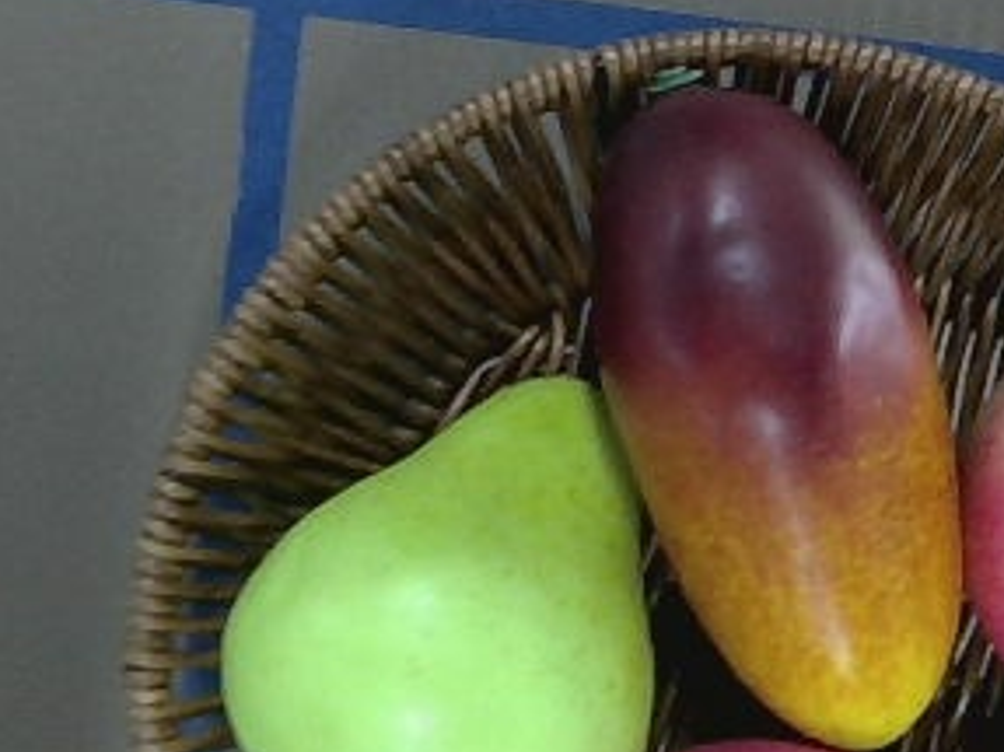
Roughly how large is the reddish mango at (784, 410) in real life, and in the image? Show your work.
True size: about 12.1 cm
Edges: (668, 91), (901, 732)
Size in pixels = sqrt((901 - 668)^2 + (732 - 91)^2) = 682 px
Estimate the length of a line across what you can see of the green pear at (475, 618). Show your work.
True size: about 7.3 cm
Edges: (224, 641), (642, 603)
Size in pixels = sqrt((642 - 224)^2 + (641 - 603)^2) = 420 px
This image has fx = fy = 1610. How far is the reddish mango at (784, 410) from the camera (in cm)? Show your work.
Depth = focal length * true size / size in pixels = 1610 * 12.1 / 682 = 28.6 cm
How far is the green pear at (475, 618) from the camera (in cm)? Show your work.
Depth = focal length * true size / size in pixels = 1610 * 7.3 / 420 = 28.0 cm
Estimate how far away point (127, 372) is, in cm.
33.0
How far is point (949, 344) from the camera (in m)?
0.34
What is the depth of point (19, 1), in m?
0.33
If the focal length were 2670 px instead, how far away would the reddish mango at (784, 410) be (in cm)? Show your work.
Depth = focal length * true size / size in pixels = 2670 * 12.1 / 682 = 47.4 cm
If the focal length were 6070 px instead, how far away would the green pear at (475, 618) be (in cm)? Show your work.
Depth = focal length * true size / size in pixels = 6070 * 7.3 / 420 = 105.5 cm
